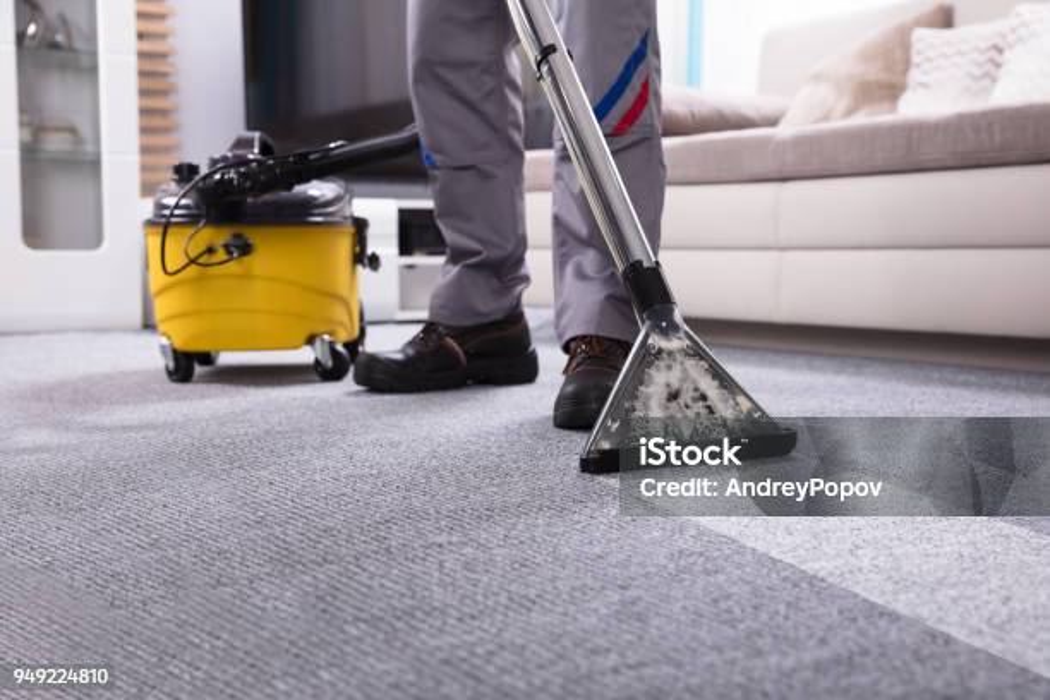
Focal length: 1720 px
Quick question, how long is the black work shoe seen at column 453, row 359?
0.28 m

how far apart the black work shoe seen at column 453, row 359 and the white throw pillow seen at column 953, row 67
1.73 m

check: width of the yellow vacuum cleaner < 0.7 m?
yes

